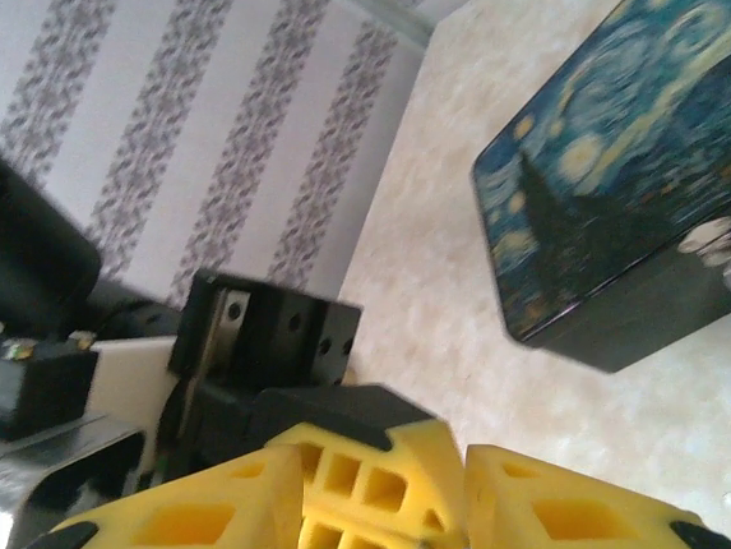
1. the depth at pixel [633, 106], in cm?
27.4 cm
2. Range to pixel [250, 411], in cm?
14.0 cm
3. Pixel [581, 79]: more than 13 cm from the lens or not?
Yes
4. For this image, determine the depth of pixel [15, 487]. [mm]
90 mm
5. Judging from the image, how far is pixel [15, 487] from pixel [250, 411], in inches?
2.3 in
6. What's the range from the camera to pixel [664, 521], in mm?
62 mm
